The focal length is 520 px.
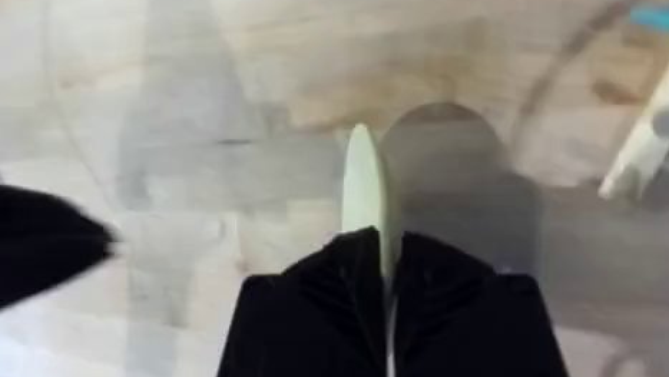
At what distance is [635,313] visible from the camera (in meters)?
0.225

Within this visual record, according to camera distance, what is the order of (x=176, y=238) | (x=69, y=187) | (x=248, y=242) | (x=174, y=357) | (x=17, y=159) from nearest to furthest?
(x=248, y=242)
(x=176, y=238)
(x=174, y=357)
(x=69, y=187)
(x=17, y=159)

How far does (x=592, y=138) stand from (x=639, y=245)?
0.052m

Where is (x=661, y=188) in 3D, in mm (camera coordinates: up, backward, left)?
(0, -211, -139)

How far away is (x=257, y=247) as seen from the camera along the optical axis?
0.349m

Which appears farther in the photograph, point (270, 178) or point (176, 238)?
point (176, 238)

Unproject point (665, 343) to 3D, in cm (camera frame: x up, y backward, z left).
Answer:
(-6.9, -22.0, -14.8)

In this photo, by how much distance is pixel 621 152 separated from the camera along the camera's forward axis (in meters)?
0.204

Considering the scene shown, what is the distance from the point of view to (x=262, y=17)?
0.312 m

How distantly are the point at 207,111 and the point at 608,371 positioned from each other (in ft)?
0.913

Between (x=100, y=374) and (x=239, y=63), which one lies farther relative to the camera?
(x=100, y=374)

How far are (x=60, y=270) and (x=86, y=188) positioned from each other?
27.2cm

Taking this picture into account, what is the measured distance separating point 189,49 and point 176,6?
28 millimetres

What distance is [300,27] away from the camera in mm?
299

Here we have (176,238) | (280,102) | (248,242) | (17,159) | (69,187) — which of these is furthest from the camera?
(17,159)

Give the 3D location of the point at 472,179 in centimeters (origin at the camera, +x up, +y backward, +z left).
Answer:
(0.4, -25.8, -6.9)

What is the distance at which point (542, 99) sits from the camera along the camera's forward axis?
232 mm

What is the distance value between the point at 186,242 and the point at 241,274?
0.174 feet

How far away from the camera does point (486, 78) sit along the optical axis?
0.802ft

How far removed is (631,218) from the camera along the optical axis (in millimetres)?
219

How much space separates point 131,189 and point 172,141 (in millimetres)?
65

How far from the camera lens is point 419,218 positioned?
0.913 ft

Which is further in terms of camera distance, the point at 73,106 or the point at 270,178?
the point at 73,106
